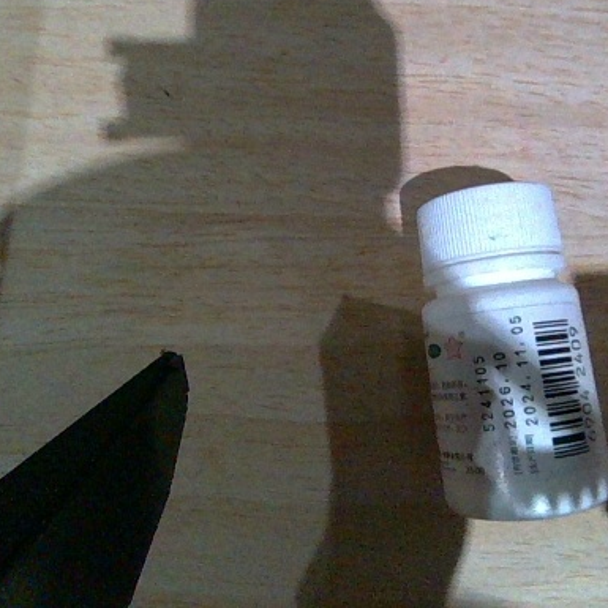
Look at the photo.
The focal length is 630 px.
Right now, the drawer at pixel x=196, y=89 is 9 centimeters from the gripper tips.
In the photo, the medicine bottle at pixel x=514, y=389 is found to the right of the gripper.
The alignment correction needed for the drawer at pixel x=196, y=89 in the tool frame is 5 centimeters left and 3 centimeters up.
